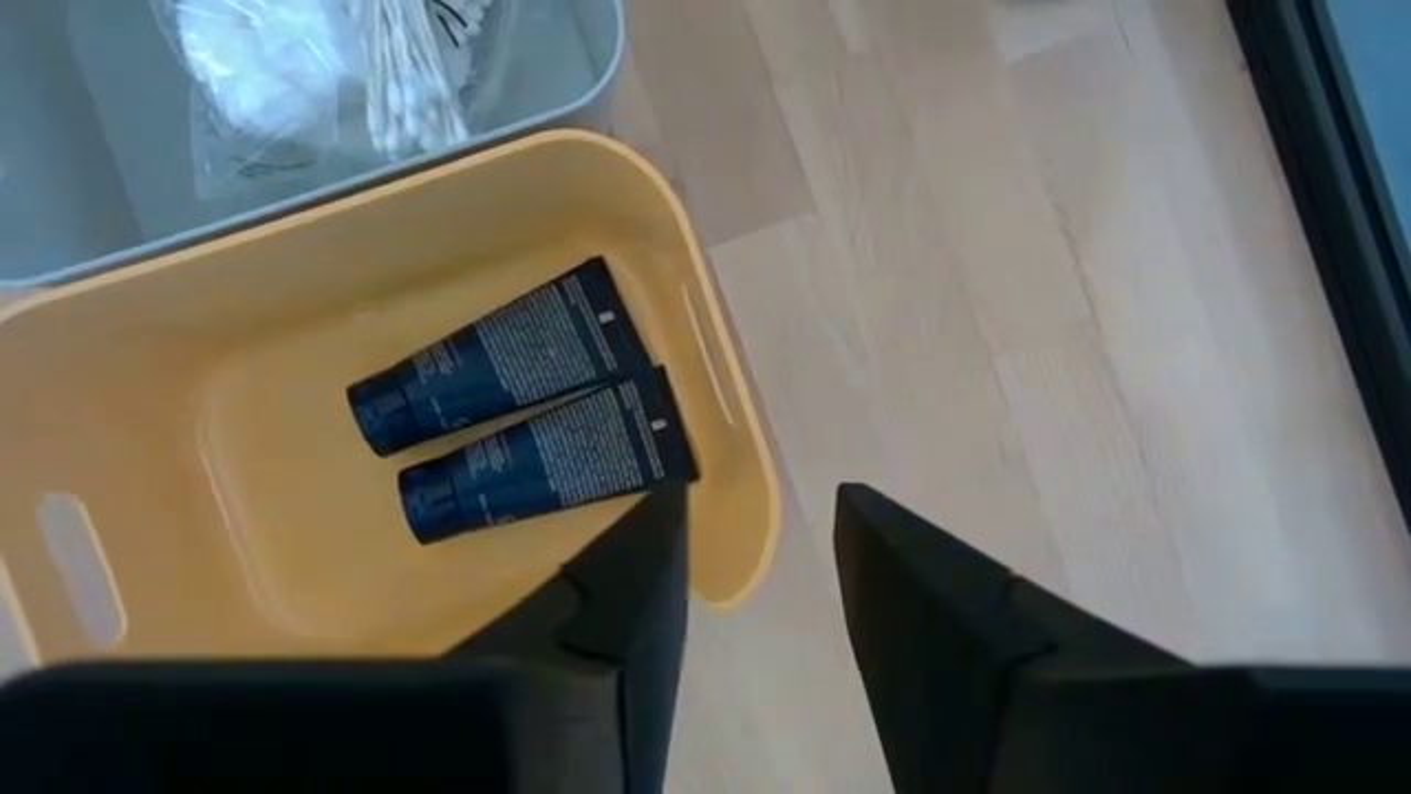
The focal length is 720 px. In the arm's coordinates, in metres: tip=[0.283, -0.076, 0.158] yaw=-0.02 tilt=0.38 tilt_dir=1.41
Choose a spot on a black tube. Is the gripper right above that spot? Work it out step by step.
Black tube: pixel (552, 345)
Spot straight below the gripper: (707, 450)
Offset right in the picture ≈ -0.057 m
Offset up in the picture ≈ 0.039 m
Picture right, in the arm's axes = (cos(yaw), sin(yaw)) = (cos(-0.02), sin(-0.02)) = (1.000, -0.020)
Picture up, in the arm's axes = (-sin(yaw), cos(yaw)) = (0.020, 1.000)
Move = offset right · picture right + offset up · picture up = -0.057 · (1.000, -0.020) + 0.039 · (0.020, 1.000) = (-0.056, 0.040) m
Target = tip + move = (0.283, -0.076) + (-0.056, 0.040) = (0.227, -0.036) m
Length of the move = √((-0.056)² + 0.040²) = 0.069 m
Lined up (within 0.02 m)? 0.069 ≥ 0.02, so no
